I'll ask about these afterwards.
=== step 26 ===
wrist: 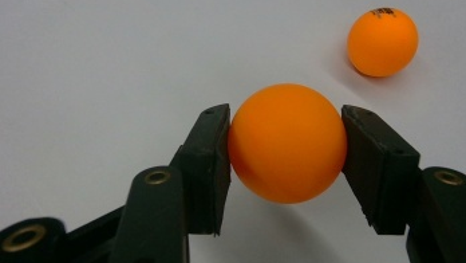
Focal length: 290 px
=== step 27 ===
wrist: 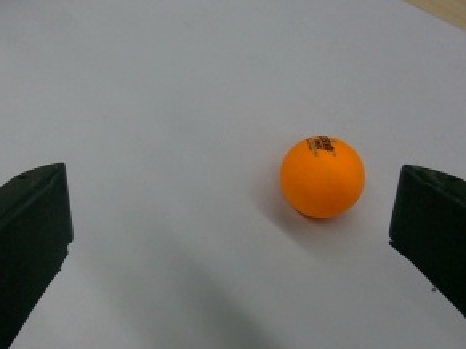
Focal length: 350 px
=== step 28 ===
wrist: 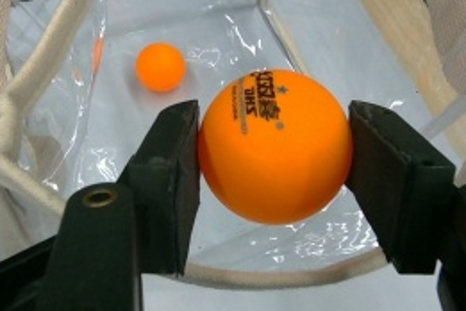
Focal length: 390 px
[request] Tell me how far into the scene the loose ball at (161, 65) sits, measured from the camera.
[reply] 309 mm
